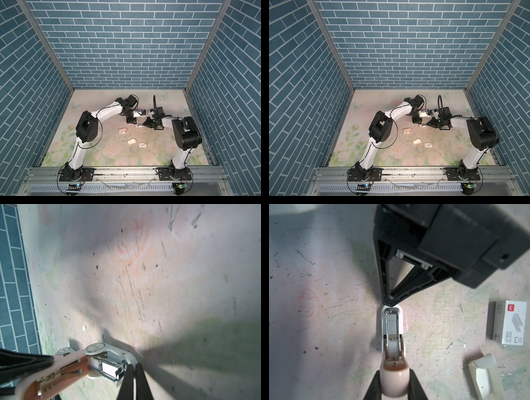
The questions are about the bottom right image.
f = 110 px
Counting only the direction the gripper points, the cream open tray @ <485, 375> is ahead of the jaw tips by 4 cm.
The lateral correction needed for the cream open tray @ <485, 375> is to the right.
